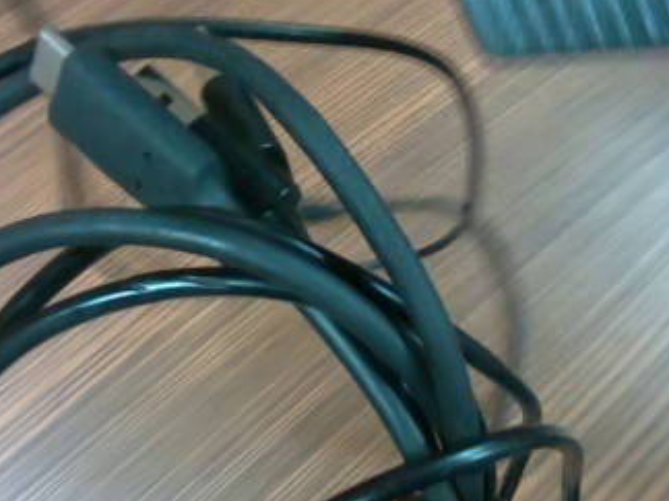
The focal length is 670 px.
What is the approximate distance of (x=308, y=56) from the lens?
1.066ft

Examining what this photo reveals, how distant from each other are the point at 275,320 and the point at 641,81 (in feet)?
0.711

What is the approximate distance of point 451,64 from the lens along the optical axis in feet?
1.067

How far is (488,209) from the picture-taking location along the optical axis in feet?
1.000

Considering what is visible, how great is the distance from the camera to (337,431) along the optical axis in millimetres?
277

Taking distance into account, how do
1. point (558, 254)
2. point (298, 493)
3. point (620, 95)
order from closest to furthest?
point (298, 493), point (558, 254), point (620, 95)

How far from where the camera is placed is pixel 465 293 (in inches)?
11.57

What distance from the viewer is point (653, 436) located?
0.276 meters

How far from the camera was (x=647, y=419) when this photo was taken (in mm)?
278

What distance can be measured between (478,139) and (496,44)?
22.5 cm

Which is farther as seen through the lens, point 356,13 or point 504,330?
point 356,13

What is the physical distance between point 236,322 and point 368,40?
0.483 ft

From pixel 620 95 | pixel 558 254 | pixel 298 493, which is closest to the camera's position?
pixel 298 493

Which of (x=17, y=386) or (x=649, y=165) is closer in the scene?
(x=17, y=386)

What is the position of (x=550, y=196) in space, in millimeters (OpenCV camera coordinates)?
(102, -26, 307)

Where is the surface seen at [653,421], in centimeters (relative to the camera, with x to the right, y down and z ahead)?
(14.3, 7.7, 27.8)

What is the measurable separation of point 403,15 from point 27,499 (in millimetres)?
264

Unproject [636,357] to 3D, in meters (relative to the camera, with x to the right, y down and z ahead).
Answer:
(0.138, 0.049, 0.286)

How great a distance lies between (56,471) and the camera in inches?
10.77

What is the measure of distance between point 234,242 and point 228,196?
0.013 m

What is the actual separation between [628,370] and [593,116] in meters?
0.126

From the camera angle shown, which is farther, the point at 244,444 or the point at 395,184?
the point at 395,184

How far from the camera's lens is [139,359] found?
0.937 ft
